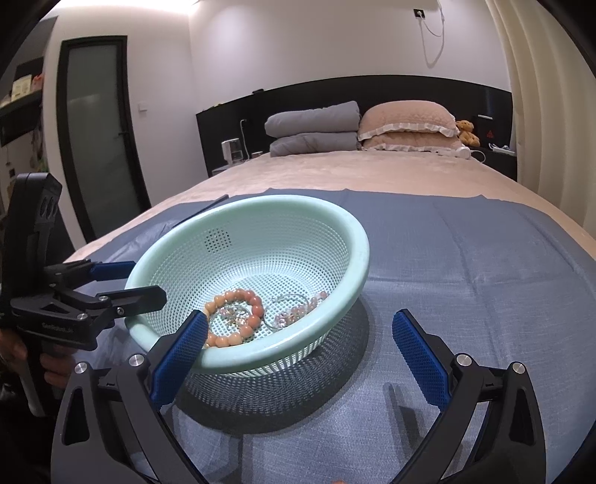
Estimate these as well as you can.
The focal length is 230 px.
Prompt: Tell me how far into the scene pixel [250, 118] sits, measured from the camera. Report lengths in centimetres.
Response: Roughly 178.6 cm.

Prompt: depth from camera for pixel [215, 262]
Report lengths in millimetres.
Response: The camera is 259 mm from pixel [215, 262].

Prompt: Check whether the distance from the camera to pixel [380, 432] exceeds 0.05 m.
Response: yep

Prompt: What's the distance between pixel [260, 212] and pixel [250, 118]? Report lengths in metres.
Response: About 1.934 m, straight-line.

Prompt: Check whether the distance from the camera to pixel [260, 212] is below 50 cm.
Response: yep

